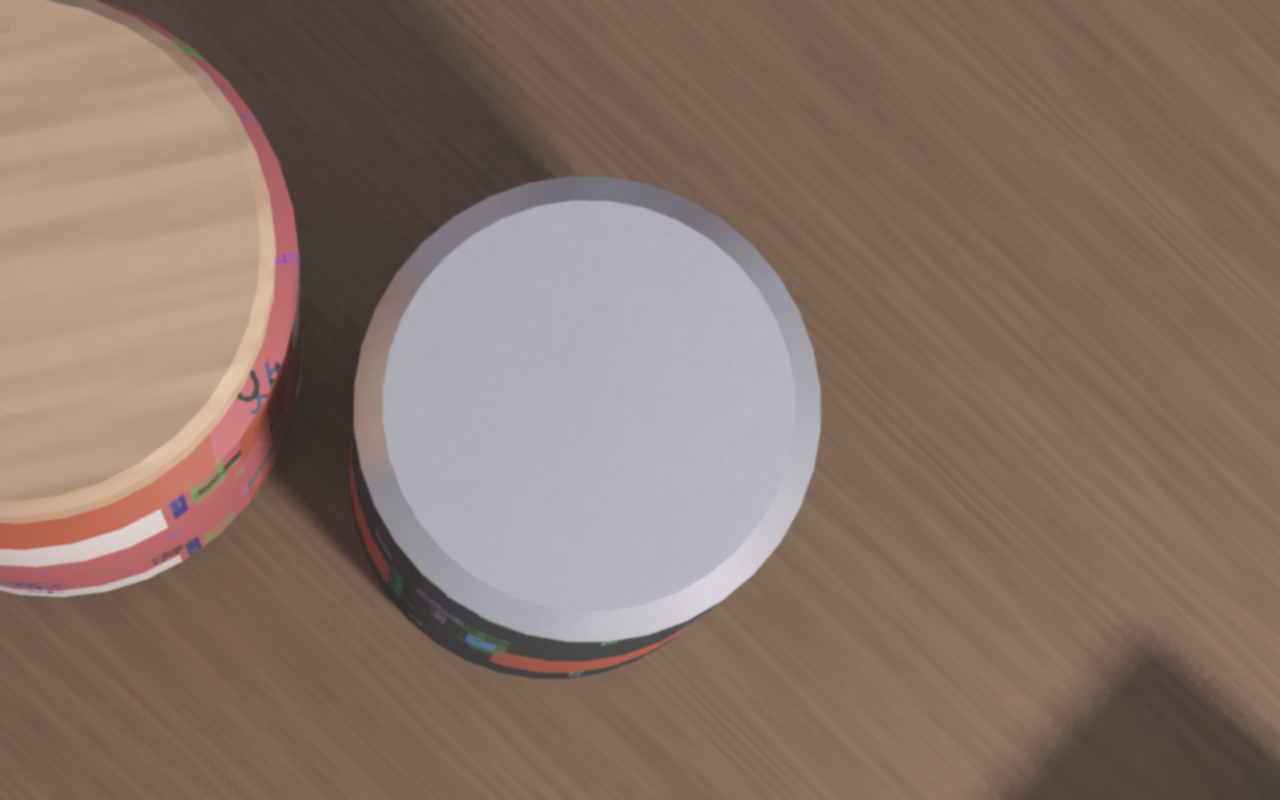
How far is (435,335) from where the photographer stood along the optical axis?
68.0 centimetres

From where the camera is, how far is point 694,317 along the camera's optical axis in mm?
683

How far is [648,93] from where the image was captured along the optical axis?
809 millimetres

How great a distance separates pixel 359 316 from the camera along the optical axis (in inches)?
31.59

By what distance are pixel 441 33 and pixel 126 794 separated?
0.136m

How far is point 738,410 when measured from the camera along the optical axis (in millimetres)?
682

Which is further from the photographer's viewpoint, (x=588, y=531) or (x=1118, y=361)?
(x=1118, y=361)

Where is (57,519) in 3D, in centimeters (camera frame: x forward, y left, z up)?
(68.1, 8.2, -1.7)

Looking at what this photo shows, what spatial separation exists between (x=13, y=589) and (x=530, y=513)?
0.129m

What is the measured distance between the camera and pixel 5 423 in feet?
2.184

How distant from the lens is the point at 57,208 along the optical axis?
2.195ft

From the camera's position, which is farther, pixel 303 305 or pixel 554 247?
pixel 303 305

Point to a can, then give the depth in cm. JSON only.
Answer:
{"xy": [578, 425], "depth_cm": 68.0}

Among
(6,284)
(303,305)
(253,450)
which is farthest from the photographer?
(303,305)

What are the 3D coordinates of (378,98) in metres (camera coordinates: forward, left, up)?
(0.806, 0.043, 0.050)

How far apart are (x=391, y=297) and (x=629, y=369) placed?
0.115 feet

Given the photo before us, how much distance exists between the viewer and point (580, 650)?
0.704 meters

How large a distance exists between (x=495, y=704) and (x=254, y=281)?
147 mm
